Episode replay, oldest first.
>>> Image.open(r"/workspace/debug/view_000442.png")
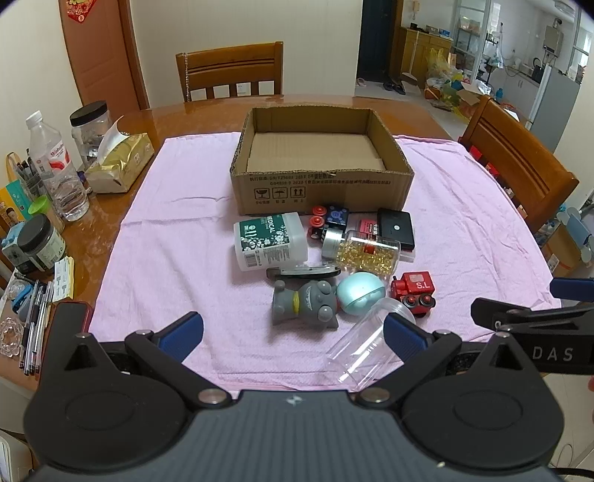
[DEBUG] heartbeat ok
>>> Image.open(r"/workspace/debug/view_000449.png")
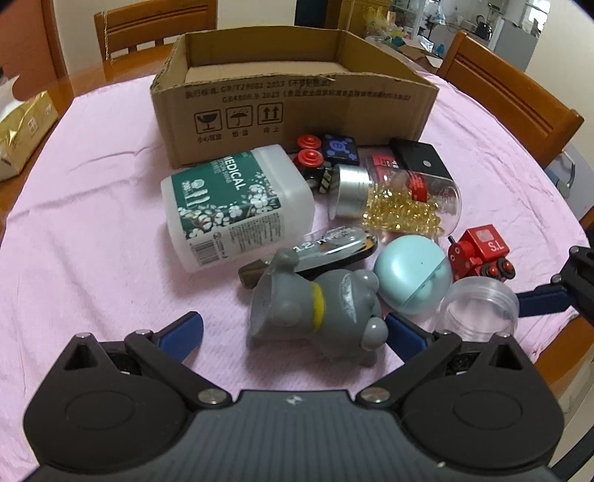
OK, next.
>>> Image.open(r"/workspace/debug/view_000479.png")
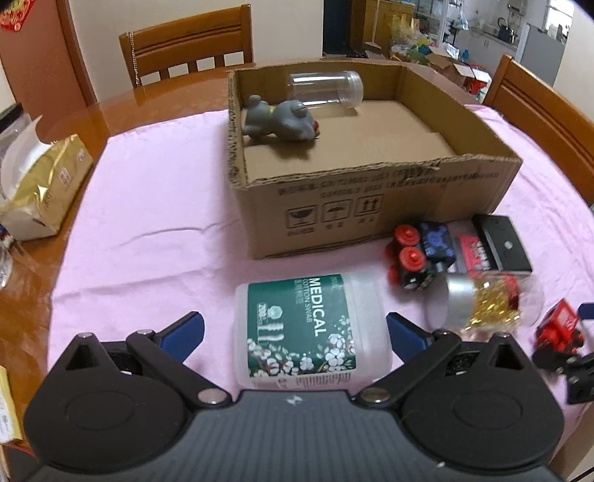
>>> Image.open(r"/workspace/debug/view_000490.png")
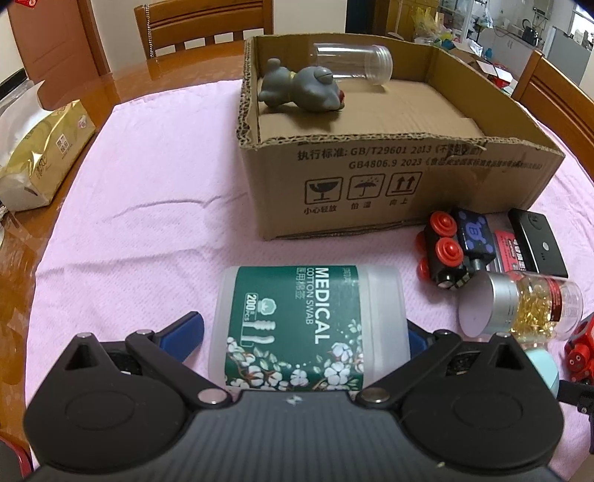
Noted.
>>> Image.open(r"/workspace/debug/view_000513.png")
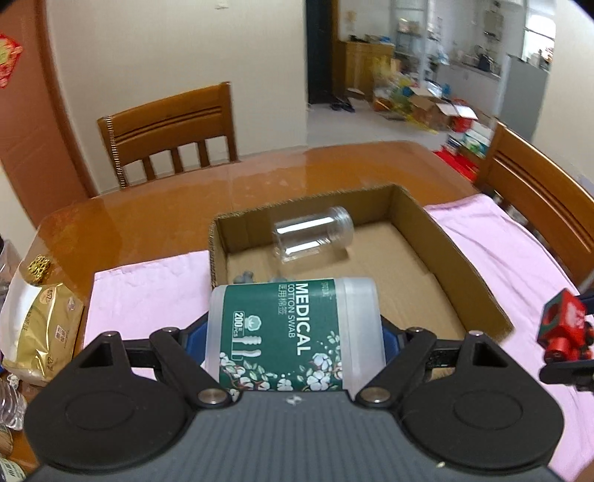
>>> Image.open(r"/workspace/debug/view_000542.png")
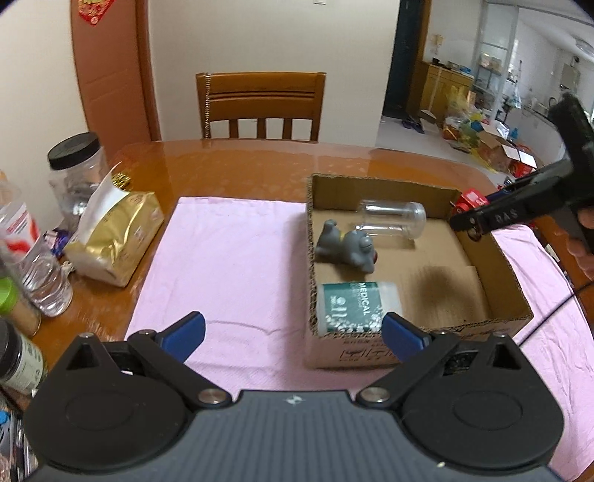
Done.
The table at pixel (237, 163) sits 21 inches from the camera.
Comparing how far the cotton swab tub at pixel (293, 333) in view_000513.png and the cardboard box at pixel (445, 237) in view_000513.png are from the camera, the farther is the cardboard box.
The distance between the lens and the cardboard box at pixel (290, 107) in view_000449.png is 8 inches.
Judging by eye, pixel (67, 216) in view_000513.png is 18 inches from the camera.
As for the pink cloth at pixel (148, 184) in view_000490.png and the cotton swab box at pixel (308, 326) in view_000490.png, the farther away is the pink cloth.
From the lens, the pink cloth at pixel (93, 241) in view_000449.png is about 7 inches away.
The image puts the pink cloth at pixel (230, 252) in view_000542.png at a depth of 14 inches.
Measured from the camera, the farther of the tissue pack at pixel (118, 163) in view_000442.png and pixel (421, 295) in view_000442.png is the tissue pack at pixel (118, 163) in view_000442.png.
